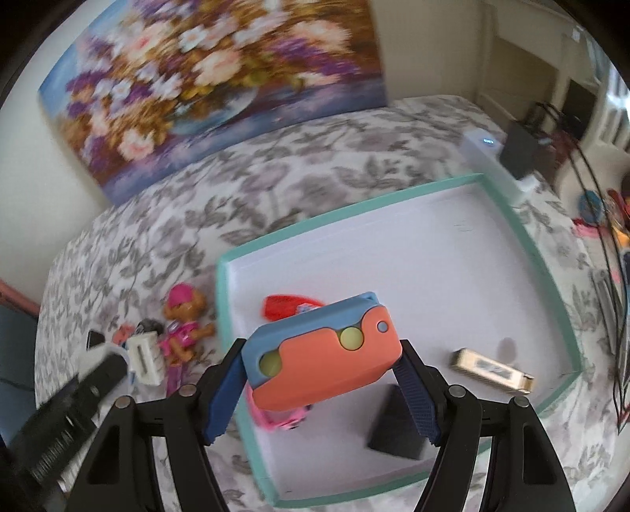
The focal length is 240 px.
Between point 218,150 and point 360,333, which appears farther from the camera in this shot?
point 218,150

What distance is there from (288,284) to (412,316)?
0.114 meters

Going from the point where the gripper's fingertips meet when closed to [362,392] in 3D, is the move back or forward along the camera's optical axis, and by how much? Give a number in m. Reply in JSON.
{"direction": "forward", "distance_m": 0.044}

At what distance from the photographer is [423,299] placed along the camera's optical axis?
0.192 meters

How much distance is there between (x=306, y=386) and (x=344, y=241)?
159mm

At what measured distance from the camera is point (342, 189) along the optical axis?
10.23 inches

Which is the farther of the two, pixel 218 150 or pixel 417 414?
pixel 218 150

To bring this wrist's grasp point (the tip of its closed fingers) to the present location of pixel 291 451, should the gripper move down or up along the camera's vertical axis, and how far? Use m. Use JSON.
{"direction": "down", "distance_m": 0.108}

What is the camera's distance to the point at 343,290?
21.0 cm

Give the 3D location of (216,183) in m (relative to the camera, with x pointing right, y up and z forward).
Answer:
(-0.150, 0.138, 0.313)

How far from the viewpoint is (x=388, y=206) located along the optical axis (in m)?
0.219

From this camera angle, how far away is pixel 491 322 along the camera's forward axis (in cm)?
17.0

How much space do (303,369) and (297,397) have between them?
0.042ft

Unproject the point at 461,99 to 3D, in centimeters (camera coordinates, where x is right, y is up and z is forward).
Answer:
(27.6, 34.6, 31.3)

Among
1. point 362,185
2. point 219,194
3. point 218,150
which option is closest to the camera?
point 362,185

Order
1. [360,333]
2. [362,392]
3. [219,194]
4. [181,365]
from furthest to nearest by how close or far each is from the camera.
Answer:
[219,194] > [181,365] > [362,392] > [360,333]

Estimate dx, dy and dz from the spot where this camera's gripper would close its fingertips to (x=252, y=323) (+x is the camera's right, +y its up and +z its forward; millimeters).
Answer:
(-62, -5, 85)

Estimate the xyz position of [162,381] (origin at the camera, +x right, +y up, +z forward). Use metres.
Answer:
(-0.174, -0.116, 0.209)

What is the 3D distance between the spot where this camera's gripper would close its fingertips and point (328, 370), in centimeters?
3.4

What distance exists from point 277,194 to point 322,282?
0.430ft

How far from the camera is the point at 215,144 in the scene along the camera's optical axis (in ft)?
1.124

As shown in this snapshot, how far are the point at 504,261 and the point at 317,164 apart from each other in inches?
9.68

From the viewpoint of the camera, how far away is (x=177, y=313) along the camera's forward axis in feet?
0.668

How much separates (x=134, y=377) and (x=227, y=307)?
0.180 m

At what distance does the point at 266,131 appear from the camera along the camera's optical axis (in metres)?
0.343

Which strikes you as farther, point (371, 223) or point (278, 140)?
point (278, 140)

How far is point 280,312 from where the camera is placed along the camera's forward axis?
0.193 metres
